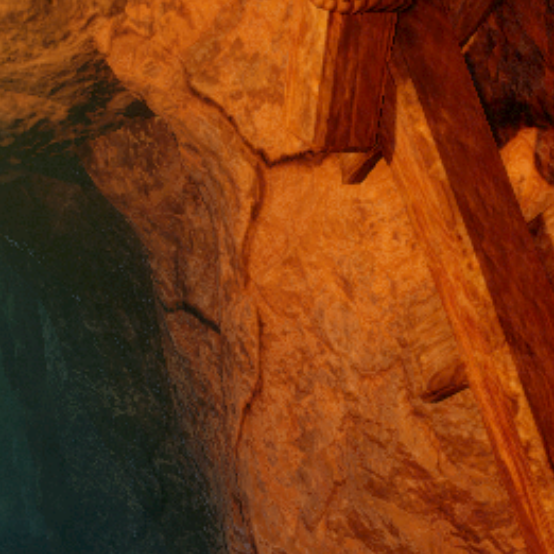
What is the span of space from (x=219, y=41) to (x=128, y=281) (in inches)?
118

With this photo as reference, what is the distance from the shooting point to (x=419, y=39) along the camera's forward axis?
5.20ft

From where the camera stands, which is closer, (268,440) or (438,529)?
(438,529)

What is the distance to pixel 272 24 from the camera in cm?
295

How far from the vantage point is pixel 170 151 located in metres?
4.22

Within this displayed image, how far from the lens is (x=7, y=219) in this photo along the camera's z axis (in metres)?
5.89

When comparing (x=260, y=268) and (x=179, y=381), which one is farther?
(x=179, y=381)

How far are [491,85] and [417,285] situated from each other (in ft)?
2.12

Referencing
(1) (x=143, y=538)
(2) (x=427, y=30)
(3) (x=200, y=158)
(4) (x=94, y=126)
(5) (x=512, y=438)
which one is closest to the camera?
(5) (x=512, y=438)

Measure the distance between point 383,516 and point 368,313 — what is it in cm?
83

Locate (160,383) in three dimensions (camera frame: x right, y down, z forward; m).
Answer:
(-0.99, 0.94, 5.77)

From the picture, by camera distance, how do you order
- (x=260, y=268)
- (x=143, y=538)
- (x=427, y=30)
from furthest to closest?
(x=143, y=538)
(x=260, y=268)
(x=427, y=30)

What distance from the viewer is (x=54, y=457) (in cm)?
831

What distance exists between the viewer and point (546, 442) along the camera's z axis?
4.01ft

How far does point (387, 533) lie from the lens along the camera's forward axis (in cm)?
258

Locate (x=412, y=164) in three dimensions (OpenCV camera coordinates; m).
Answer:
(0.29, -0.22, 1.51)

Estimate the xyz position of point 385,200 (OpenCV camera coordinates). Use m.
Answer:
(0.38, -0.24, 2.44)

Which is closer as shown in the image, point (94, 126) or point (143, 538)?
point (94, 126)

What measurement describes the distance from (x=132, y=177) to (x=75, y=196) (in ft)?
4.70

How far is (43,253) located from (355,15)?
5.10 m

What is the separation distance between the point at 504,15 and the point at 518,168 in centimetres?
38

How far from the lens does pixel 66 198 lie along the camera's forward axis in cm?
564

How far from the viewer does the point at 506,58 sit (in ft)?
6.35
